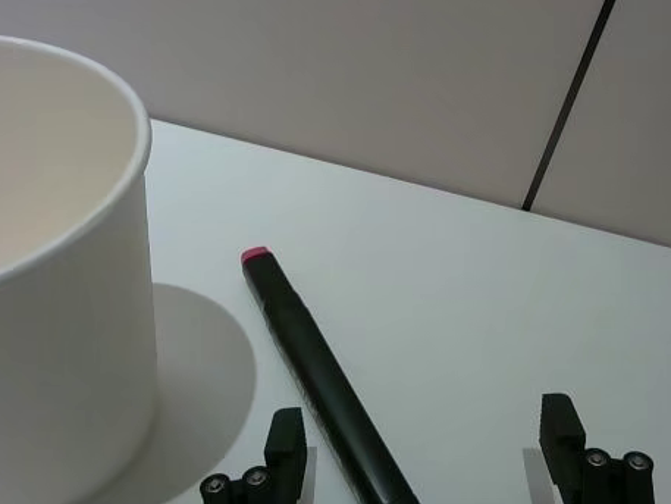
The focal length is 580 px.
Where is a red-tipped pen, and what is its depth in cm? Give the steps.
Position in the image: (328, 387)
Endpoints: (313, 409), (351, 387)
Size in the image = √((351 - 313)² + (409 - 387)²) = 44 px
True size ≈ 1.5 cm
Distance from the camera = focal length × true size / size in the image = 580 × 1.5 / 44 = 19.8 cm
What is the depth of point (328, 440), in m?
0.200
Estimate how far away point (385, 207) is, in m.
0.290
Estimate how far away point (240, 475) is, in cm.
18.8
